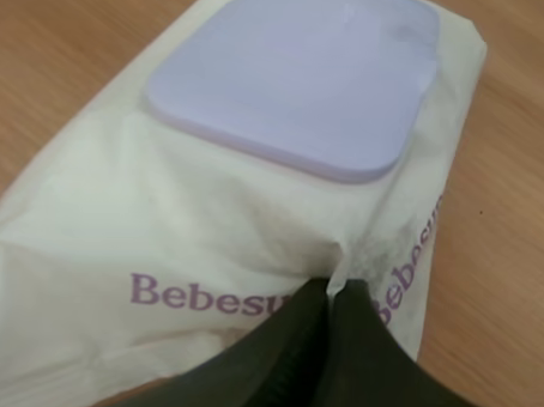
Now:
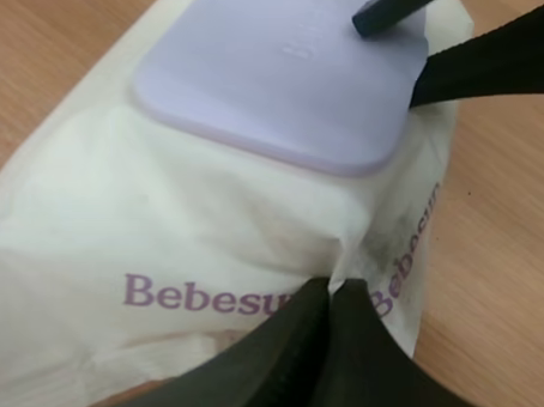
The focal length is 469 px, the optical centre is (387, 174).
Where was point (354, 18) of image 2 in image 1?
moved
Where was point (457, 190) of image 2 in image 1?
[467, 209]
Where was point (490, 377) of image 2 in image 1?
[501, 397]
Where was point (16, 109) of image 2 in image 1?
[40, 129]
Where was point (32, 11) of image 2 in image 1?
[58, 35]
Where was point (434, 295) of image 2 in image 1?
[444, 313]
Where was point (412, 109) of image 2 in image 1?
moved
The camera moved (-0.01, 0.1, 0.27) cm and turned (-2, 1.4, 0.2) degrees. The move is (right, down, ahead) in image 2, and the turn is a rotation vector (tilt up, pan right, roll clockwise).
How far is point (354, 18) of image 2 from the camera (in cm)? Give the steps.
Match in image 1: it moved, so can't triangulate
Depth by eye ≈ 13.9 cm
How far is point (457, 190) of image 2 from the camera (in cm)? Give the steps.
Match in image 1: (467, 209)
Lens distortion: small
With the camera's turn undone = (467, 209) rotated by (2, -1.4, -0.2) degrees = (455, 192)
Shift in x = 455 − 457 = -2 px, too small to triangulate
Depth by eye ≈ 23.9 cm
